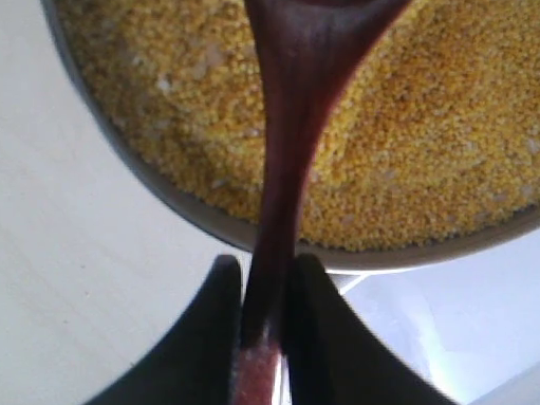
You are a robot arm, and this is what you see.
### As seen in the photo, which lies farther from the camera: the wooden spoon at [286, 141] or the millet at [481, 118]?
The millet, it's more distant.

### Distance of the metal bowl at [133, 167] from the lens?
Depth: 0.108m.

### What depth does the camera see the point at [289, 345] at?
It's roughly 0.117m from the lens.

### If you stretched a string from the wooden spoon at [286, 141] straight to the millet at [481, 118], how long would it be?
Roughly 0.059m.

### How much distance separates the camera from the point at [69, 184]?
Approximately 0.180m.

### Which sits further from the lens, the point at [422, 140] or the point at [340, 23]?
The point at [422, 140] is deeper.

### Report the depth value at the point at [340, 373].
0.076m from the camera.

